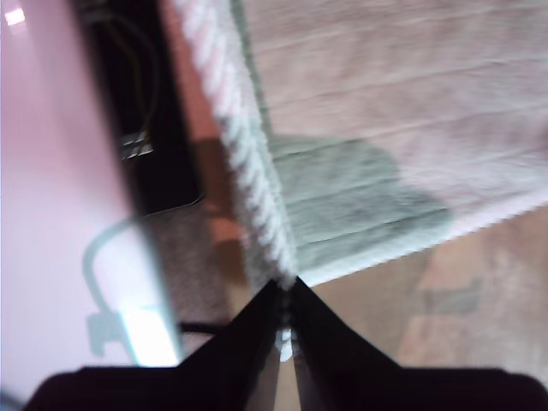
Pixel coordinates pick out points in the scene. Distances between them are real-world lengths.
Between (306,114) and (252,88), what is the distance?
0.026m

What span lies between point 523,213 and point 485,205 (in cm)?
2.5

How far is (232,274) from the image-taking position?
0.179 meters

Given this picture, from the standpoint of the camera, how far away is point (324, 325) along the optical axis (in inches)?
3.74

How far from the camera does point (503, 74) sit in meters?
0.177

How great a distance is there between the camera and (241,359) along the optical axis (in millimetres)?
80

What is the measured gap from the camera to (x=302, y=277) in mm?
181

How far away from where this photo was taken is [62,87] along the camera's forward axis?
149 mm

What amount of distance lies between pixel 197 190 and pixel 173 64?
2.06 inches

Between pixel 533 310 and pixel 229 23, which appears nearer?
pixel 229 23

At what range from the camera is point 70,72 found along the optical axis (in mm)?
148

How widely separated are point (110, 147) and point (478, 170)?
0.168 metres

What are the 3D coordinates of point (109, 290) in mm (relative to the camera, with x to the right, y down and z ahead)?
(-78, 38, 177)

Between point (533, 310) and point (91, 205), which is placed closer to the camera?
point (91, 205)

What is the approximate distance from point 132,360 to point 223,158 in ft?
0.351

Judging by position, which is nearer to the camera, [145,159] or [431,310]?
[145,159]

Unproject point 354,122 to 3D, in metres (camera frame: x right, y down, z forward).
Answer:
(0.033, -0.038, 0.171)

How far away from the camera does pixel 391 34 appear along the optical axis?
0.163 m

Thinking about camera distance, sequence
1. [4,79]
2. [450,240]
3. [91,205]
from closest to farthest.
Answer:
[4,79] → [91,205] → [450,240]

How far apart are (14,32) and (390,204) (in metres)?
0.167

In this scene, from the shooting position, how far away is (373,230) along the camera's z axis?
185 millimetres

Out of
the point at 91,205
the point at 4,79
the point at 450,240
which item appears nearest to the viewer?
the point at 4,79

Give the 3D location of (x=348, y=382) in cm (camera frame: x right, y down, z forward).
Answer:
(1.1, 2.7, 6.1)
